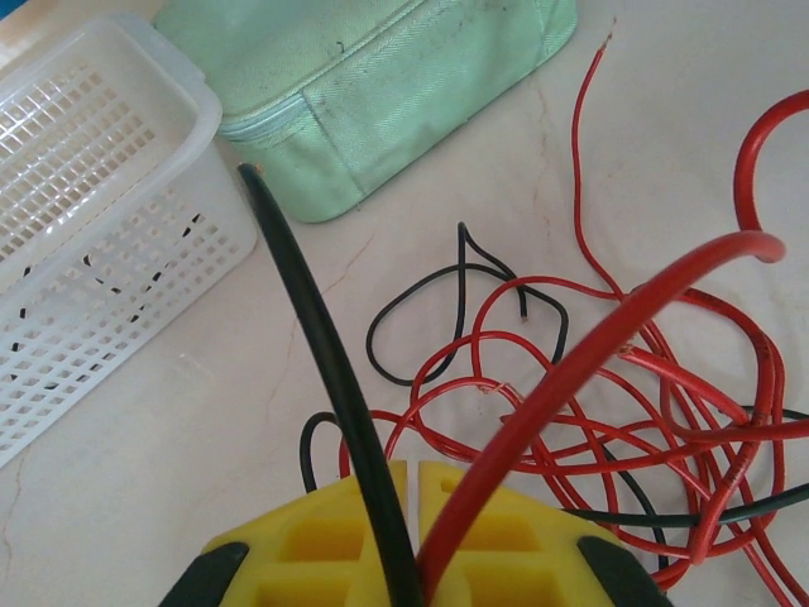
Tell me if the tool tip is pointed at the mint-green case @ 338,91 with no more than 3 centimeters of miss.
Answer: no
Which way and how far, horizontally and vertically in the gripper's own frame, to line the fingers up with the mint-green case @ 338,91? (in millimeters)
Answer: You'd move 40 millimeters left and 59 millimeters up.
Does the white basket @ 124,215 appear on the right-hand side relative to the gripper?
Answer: no
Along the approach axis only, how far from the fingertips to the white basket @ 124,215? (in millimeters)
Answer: Close to 163 millimeters.
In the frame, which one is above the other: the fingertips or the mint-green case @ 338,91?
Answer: The mint-green case @ 338,91 appears above the fingertips in the frame.
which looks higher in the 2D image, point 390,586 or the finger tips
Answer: In the 2D image, the finger tips appear higher than point 390,586.
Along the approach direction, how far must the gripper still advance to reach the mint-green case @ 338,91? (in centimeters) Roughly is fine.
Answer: 23 centimeters from the fingertips.
